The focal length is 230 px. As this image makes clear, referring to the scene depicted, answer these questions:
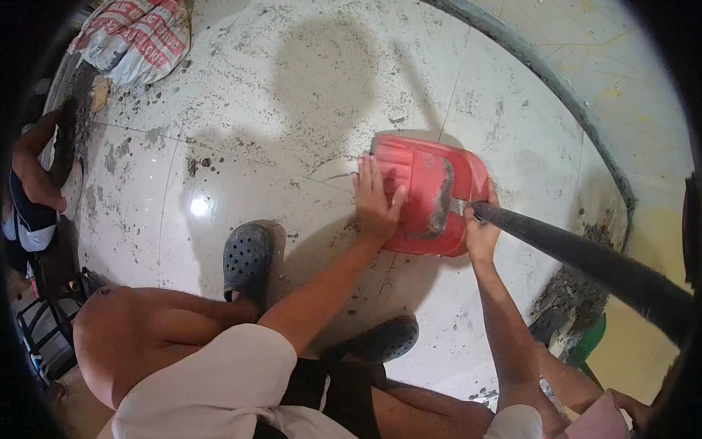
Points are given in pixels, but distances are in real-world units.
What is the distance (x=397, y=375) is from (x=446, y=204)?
1.739 ft

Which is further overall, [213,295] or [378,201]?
[213,295]

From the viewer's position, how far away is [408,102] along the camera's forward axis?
1.477 feet

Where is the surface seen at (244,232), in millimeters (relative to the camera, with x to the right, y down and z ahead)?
(-215, 24, 426)

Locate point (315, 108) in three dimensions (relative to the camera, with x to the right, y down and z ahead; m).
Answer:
(-0.074, -0.237, 0.442)

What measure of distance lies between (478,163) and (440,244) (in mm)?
187

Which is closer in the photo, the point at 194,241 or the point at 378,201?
the point at 378,201

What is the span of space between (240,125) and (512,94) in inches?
27.95

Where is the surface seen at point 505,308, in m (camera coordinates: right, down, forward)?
(0.249, 0.139, 0.284)

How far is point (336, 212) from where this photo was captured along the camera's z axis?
19.02 inches

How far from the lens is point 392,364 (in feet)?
1.876

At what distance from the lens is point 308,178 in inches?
18.34

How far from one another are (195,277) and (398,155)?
57.8 cm

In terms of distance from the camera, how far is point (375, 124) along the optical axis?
45.7cm

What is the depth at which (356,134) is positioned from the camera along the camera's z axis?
458 millimetres

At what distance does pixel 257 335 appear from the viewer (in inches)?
8.57

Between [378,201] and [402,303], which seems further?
[402,303]

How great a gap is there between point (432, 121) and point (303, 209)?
349 mm

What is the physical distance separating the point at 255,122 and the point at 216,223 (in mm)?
242

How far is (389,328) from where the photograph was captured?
512 millimetres

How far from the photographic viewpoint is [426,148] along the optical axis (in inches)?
18.22
